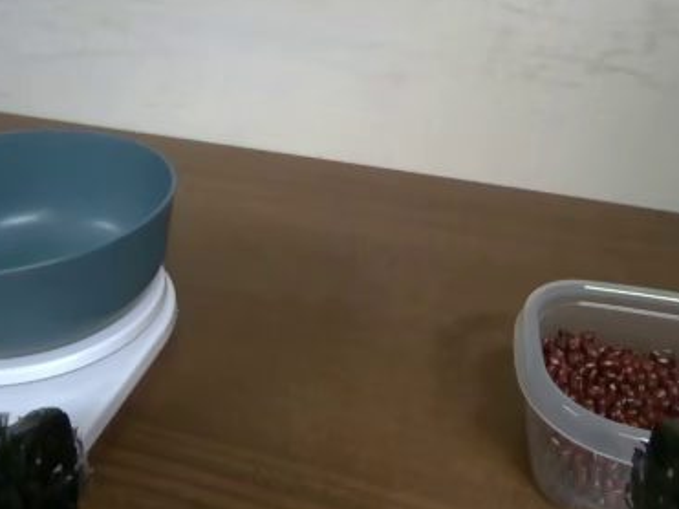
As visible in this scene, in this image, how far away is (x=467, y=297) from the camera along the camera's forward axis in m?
0.438

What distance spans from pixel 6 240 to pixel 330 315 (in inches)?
8.30

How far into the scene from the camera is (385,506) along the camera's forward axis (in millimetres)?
287

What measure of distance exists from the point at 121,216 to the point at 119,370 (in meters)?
0.110

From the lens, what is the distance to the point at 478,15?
0.533 meters

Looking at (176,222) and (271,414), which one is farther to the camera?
(176,222)

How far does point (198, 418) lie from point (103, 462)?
5.0 centimetres

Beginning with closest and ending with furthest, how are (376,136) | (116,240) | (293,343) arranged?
(116,240) < (293,343) < (376,136)

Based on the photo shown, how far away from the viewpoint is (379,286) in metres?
0.443

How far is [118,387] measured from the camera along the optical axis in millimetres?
314

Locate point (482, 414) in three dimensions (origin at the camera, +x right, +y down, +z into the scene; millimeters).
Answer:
(82, 91, 339)

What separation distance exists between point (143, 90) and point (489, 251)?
1.351 feet

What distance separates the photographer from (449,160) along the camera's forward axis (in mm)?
610

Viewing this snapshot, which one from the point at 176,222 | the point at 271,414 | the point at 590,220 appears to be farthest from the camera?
the point at 590,220

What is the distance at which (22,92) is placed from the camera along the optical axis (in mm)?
682

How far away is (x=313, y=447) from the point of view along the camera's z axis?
31.4 centimetres

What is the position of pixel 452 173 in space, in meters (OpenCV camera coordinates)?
(0.119, -0.086, 0.616)

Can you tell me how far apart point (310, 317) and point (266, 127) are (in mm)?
298

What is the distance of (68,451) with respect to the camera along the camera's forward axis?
0.316 ft

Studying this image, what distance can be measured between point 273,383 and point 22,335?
13.4cm

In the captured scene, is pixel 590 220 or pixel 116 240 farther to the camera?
pixel 590 220

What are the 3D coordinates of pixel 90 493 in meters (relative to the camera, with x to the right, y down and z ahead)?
(-0.115, 0.111, 0.285)

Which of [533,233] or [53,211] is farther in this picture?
[533,233]
